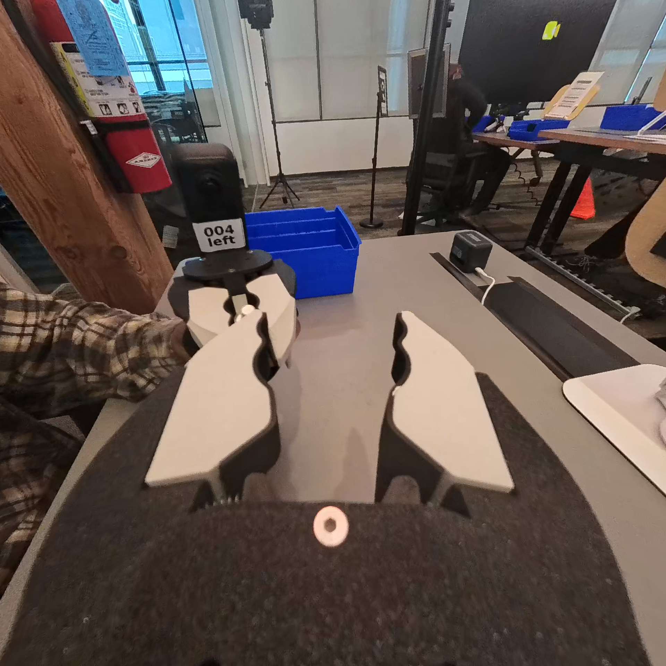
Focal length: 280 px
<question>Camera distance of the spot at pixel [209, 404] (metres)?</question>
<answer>0.08 meters</answer>
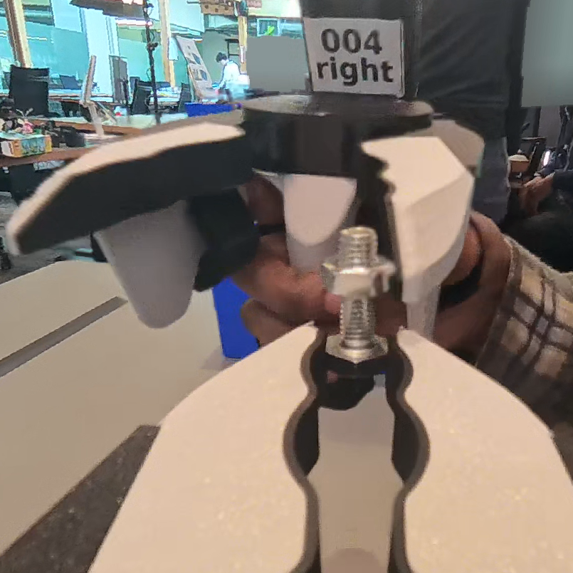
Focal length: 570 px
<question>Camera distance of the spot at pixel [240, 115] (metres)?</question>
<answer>0.23 meters</answer>
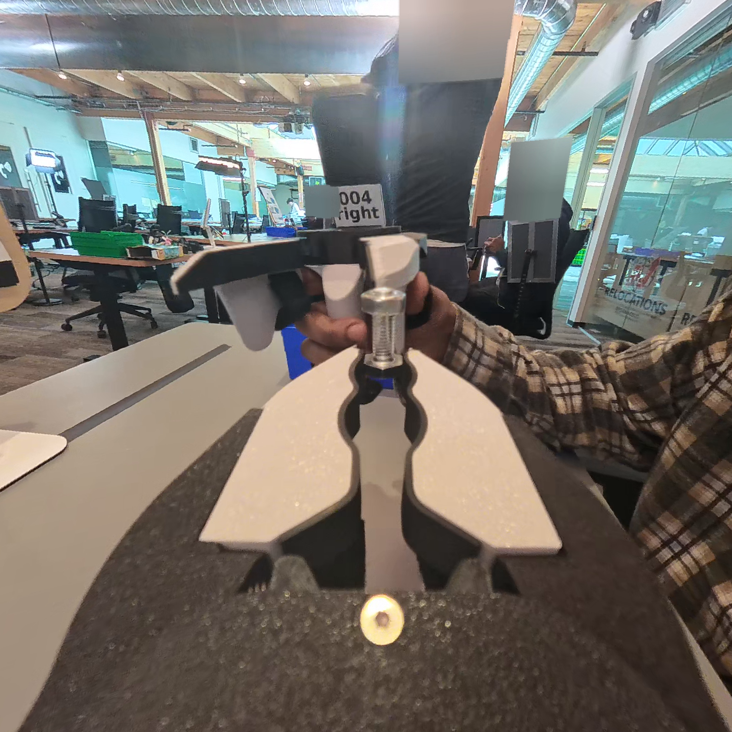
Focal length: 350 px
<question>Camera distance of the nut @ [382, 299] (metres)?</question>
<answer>0.11 meters</answer>
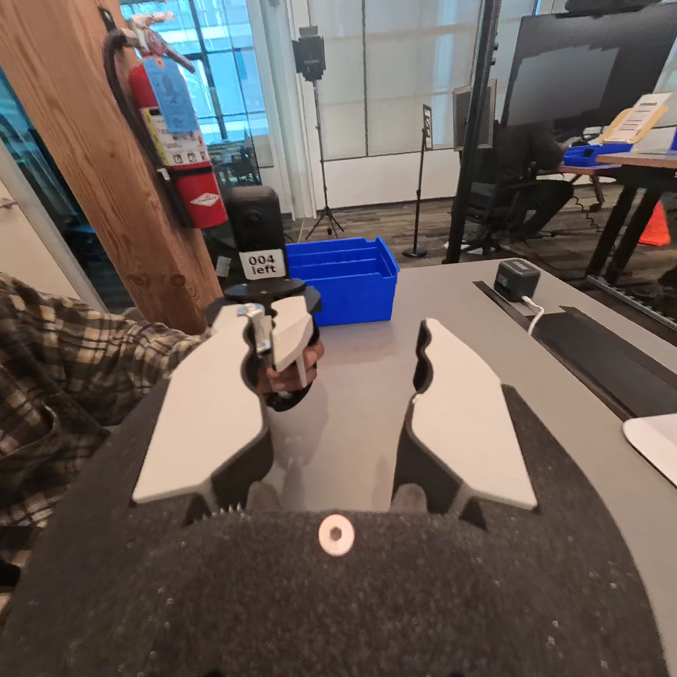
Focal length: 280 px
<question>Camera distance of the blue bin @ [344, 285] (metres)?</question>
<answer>0.49 meters</answer>
